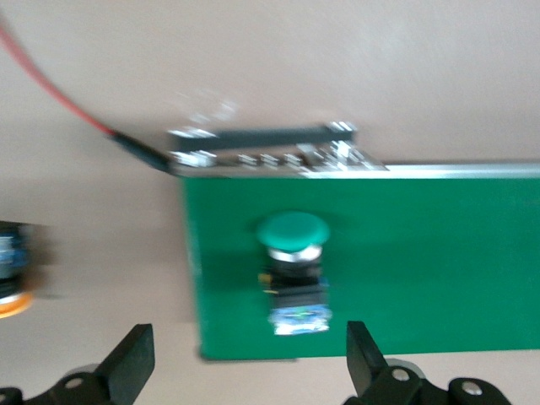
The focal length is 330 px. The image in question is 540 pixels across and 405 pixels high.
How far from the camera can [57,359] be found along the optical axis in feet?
1.114

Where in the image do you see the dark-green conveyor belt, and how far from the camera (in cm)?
(439, 254), 22.8 cm

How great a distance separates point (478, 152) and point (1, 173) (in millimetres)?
398

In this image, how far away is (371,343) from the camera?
12.6 cm

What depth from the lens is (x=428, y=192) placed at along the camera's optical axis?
0.694ft

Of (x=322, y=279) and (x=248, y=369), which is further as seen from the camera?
(x=248, y=369)

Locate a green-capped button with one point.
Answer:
[293, 270]

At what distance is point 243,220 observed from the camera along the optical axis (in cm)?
21.6

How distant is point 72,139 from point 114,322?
18.2 centimetres

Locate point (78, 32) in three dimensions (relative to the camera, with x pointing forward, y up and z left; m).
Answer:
(0.232, 0.124, 0.139)

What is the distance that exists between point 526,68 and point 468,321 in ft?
0.657

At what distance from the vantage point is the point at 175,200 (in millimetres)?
281

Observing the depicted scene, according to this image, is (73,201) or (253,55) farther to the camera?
(73,201)

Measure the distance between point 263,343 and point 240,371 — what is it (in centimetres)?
13.0

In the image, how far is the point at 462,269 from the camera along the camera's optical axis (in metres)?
0.233

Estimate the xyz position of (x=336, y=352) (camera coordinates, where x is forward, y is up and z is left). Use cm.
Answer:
(25.6, -11.5, -5.0)

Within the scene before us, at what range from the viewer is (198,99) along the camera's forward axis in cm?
25.1

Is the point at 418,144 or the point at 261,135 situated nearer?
the point at 261,135

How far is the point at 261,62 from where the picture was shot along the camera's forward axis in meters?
0.243
